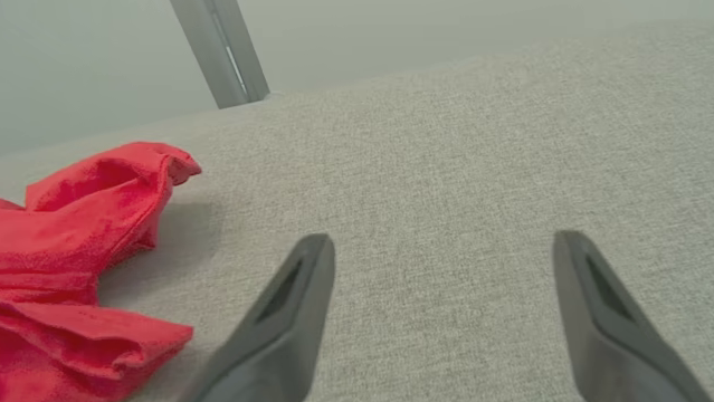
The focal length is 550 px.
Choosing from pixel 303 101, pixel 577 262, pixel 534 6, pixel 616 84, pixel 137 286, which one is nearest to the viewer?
pixel 577 262

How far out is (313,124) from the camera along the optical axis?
372mm

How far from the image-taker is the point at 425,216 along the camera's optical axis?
260mm

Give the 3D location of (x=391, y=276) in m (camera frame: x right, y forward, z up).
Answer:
(0.015, 0.233, -0.032)

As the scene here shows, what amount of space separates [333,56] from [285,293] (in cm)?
66.6

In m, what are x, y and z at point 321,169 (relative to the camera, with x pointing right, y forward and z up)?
(-0.019, 0.315, 0.018)

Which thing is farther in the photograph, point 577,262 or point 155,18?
point 155,18

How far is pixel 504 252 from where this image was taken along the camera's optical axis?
229mm

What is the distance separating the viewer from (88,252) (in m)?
0.244

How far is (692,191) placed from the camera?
23.4 cm

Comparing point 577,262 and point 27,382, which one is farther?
point 27,382

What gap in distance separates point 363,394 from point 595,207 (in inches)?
5.21

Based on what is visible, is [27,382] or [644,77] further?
[644,77]

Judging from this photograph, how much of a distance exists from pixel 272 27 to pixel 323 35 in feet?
0.210

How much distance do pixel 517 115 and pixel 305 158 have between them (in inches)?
5.04

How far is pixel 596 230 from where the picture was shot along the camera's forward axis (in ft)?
0.748

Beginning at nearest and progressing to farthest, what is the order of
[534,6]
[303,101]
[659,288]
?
[659,288] → [303,101] → [534,6]

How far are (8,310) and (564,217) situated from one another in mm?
224

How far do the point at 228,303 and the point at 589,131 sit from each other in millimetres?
204

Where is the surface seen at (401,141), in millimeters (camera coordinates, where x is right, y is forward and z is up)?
(27, 323, 35)

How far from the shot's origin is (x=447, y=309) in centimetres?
21.3

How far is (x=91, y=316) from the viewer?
210 millimetres

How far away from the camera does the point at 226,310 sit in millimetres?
241
